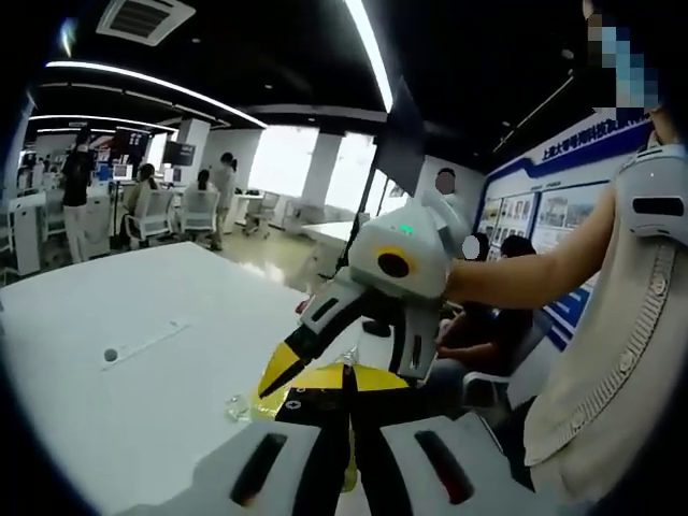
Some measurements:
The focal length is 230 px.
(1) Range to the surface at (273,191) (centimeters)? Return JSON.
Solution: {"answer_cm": 518}
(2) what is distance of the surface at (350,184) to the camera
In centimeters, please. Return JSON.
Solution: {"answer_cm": 479}
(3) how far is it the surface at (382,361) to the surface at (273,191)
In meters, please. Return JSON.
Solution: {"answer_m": 5.33}
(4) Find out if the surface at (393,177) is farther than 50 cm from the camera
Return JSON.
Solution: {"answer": true}
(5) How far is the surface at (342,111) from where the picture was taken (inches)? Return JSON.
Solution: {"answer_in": 141}
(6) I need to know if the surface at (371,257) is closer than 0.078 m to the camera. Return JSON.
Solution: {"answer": false}
